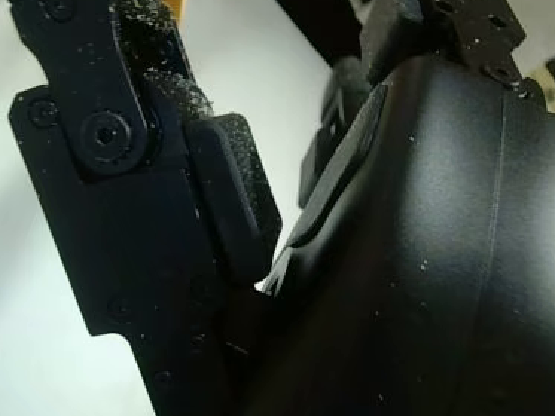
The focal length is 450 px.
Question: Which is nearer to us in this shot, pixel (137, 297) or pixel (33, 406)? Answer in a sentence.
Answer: Pixel (137, 297) is nearer the lens.

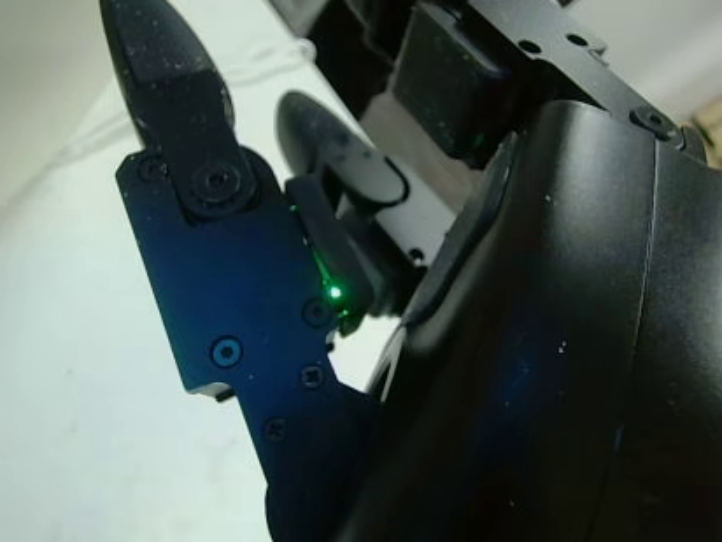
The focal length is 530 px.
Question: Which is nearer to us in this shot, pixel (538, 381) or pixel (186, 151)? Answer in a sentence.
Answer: Pixel (538, 381) is nearer the lens.

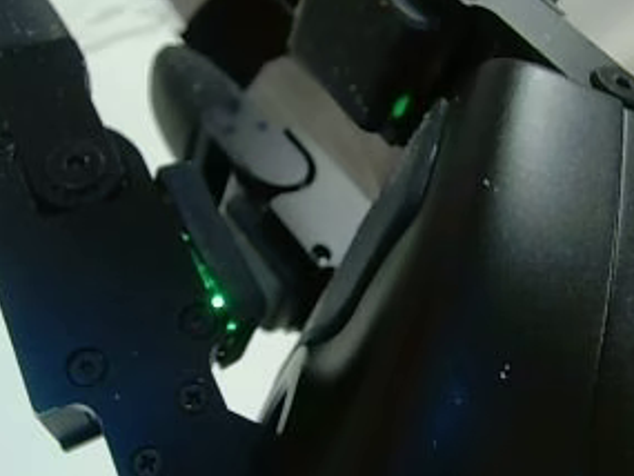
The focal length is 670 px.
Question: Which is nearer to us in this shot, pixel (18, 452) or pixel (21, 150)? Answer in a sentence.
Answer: Pixel (21, 150) is nearer the lens.

